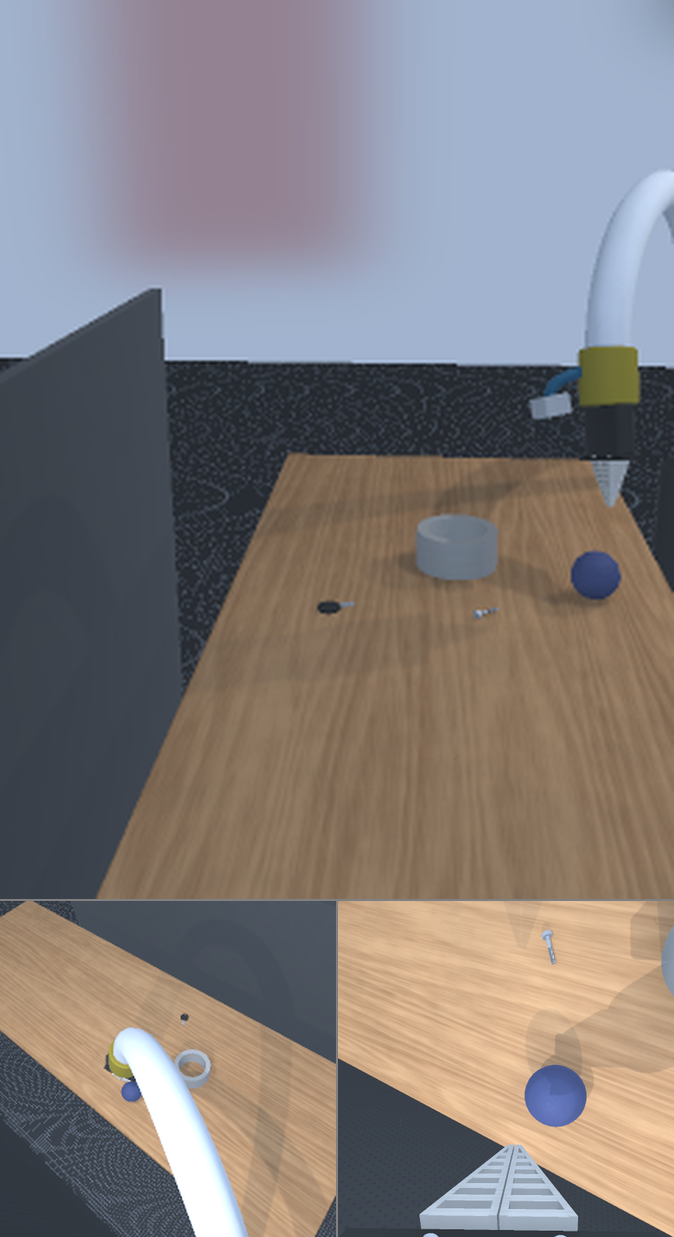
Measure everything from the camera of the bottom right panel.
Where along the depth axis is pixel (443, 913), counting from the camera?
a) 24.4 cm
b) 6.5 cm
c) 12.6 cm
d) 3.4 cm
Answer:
a) 24.4 cm
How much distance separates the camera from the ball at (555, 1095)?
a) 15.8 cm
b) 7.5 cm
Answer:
a) 15.8 cm
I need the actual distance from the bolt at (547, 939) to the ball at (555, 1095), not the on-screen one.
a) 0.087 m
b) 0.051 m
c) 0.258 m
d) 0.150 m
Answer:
d) 0.150 m
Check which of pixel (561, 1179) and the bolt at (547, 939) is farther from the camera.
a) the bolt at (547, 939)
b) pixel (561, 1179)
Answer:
b) pixel (561, 1179)
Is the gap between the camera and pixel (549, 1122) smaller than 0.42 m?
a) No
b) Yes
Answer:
b) Yes
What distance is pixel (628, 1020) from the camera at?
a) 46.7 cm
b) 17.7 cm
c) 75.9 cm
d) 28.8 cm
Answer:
b) 17.7 cm
